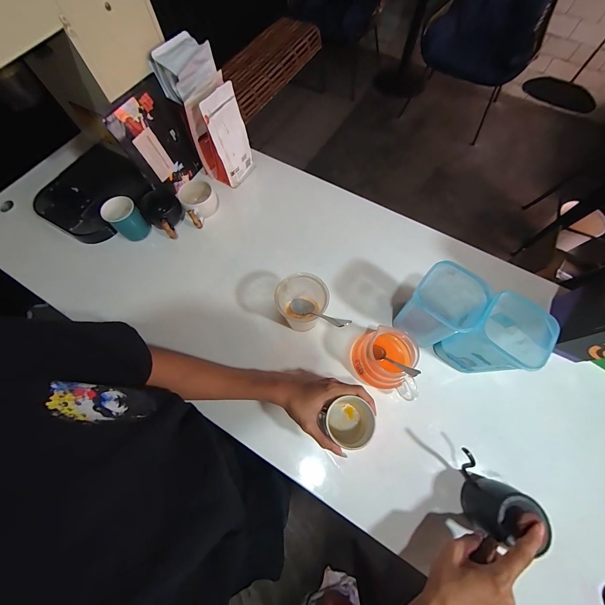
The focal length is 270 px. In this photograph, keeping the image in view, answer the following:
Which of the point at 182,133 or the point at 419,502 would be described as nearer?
the point at 419,502

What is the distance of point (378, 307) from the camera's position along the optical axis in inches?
21.36

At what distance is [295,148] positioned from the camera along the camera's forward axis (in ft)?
5.71

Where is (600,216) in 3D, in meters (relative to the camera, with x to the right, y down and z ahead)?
(1.401, -0.402, 1.267)

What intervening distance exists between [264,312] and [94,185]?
0.47 meters

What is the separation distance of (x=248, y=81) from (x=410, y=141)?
1.13 m

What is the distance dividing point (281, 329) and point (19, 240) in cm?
65.5

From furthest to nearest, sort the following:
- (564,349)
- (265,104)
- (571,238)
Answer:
(265,104) > (571,238) > (564,349)

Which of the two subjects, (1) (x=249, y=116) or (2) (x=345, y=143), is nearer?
(1) (x=249, y=116)

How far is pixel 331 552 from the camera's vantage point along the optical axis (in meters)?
1.03

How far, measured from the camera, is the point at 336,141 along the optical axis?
175.8 centimetres

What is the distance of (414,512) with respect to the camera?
1.362ft

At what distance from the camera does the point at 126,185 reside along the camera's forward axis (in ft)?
1.98

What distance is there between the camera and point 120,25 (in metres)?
0.60

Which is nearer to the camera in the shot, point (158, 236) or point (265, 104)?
point (158, 236)

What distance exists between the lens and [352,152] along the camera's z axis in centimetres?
173.9

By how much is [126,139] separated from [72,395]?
496mm

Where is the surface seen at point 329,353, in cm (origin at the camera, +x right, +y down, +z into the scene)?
(5.1, 9.8, 51.4)

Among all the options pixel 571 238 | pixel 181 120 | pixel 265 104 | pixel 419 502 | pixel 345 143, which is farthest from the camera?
pixel 345 143

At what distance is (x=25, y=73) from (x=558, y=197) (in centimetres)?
214.2

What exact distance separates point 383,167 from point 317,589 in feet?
6.83

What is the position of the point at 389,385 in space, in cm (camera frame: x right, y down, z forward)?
(15.1, 14.5, 46.6)

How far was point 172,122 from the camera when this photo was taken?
562 millimetres
